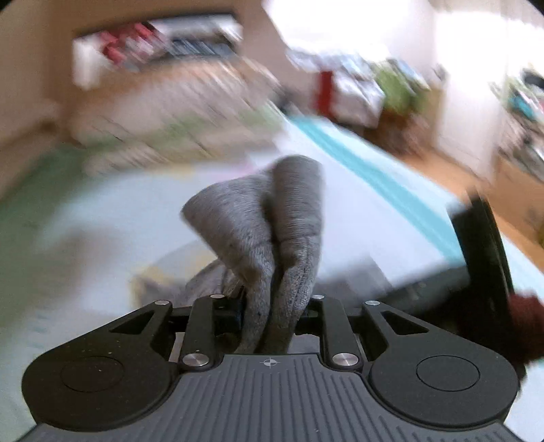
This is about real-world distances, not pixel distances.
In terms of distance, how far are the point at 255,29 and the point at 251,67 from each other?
47.2cm

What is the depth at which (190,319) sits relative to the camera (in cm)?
8.2

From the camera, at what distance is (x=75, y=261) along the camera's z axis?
1.148 feet

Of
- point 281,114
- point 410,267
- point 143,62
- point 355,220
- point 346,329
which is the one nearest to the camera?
point 346,329

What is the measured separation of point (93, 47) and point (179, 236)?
1.77 metres

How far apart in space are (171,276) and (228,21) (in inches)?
69.68

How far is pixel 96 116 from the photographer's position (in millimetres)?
545

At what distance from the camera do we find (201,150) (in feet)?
2.33

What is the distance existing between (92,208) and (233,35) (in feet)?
4.93

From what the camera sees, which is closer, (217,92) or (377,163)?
(217,92)

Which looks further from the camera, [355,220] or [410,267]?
[355,220]

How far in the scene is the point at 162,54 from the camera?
3.953 feet

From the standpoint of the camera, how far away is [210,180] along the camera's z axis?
620mm

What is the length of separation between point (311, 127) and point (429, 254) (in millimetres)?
902

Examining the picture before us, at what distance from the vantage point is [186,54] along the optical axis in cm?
124.8

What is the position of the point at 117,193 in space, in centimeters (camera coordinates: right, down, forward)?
(-38.3, -8.9, 55.9)

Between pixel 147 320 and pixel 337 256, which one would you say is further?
pixel 337 256

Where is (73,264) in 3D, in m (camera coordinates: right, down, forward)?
(-0.341, 0.063, 0.345)

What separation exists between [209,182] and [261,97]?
297 millimetres

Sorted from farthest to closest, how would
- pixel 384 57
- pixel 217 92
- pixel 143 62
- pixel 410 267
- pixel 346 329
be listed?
1. pixel 384 57
2. pixel 143 62
3. pixel 217 92
4. pixel 410 267
5. pixel 346 329

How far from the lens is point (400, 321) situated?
7.9 cm

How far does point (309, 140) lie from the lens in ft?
3.17

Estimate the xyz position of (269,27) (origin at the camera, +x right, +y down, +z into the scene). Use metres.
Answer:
(0.004, -0.939, 0.909)
